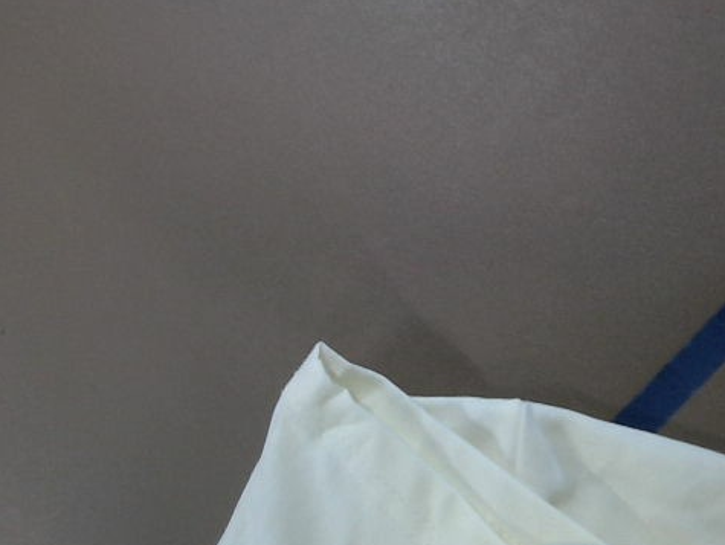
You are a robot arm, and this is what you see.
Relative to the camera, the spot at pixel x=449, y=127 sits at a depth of 22 cm.
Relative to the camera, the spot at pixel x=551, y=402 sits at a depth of 20 cm.
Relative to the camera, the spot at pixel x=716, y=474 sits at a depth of 17 cm.
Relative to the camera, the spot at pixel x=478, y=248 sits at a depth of 21 cm.
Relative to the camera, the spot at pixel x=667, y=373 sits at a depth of 18 cm.
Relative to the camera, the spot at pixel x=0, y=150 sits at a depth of 30 cm.
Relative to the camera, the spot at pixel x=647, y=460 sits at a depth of 17 cm.
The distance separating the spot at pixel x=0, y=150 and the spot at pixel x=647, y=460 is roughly 27 cm.
